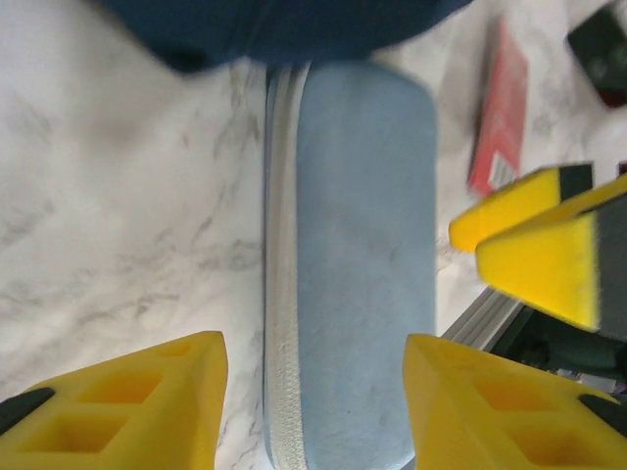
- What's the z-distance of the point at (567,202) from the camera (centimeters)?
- 13 cm
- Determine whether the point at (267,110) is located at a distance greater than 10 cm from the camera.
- yes
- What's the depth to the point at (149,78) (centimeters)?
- 13 cm
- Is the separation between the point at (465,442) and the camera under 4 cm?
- no
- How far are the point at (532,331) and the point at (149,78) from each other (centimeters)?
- 36 cm
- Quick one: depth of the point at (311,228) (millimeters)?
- 134 mm
